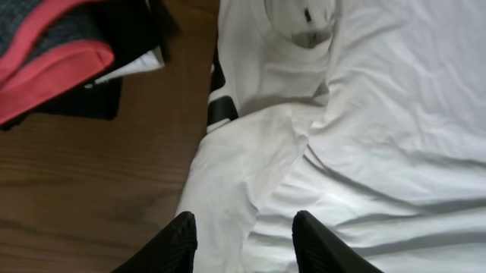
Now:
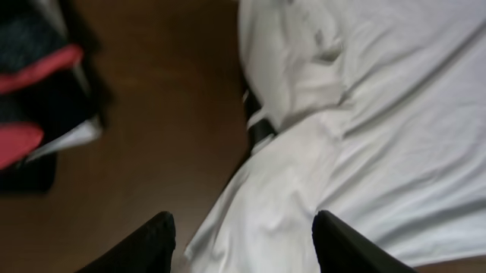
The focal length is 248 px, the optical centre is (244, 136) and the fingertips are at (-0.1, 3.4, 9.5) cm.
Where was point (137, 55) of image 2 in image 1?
out of view
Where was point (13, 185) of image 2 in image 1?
[84, 108]
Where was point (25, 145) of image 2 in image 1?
[98, 65]
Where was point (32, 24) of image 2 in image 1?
out of view
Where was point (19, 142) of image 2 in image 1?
[92, 63]
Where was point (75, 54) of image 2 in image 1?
out of view
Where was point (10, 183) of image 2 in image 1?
[81, 105]
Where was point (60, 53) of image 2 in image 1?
out of view
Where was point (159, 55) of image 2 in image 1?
out of view
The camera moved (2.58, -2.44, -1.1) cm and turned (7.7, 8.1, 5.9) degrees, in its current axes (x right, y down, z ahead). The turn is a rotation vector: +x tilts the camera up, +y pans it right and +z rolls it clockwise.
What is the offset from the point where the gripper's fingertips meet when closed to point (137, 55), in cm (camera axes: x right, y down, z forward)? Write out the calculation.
In image 1: out of view, so can't triangulate
Depth ≈ 27.9 cm
Right of the camera ≈ -12.2 cm
Down from the camera ≈ -9.2 cm
Offset = (right, down, depth) − fingertips = (-12.2, -9.2, 27.9) − (-0.1, 3.4, 9.5) = (-12.1, -12.6, 18.4) cm
Between the fingers? no
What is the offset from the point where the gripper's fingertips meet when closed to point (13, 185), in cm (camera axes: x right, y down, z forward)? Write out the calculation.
In image 1: (84, 108)
Lens distortion: small
Without the rotation = (84, 108) rotated by (-7.7, -8.1, -5.9) degrees = (29, 161)
Parallax in y = 161 − 185 = -24 px
Pixels from centre = 161 − 136 = 25 px
Depth = (focal length × move down − pixels from centre × move ahead) ÷ parallax = (248 × (-2.44) − 25 × (-1.1)) ÷ (-24) = (-605.12 − (-27.5)) ÷ (-24) = -577.62 ÷ (-24) = 24.1 cm
Right of the camera ≈ -22.8 cm
Down from the camera ≈ 4.8 cm
Offset = (right, down, depth) − fingertips = (-22.8, 4.8, 24.1) − (-0.1, 3.4, 9.5) = (-22.7, 1.4, 14.6) cm
Between the fingers? no
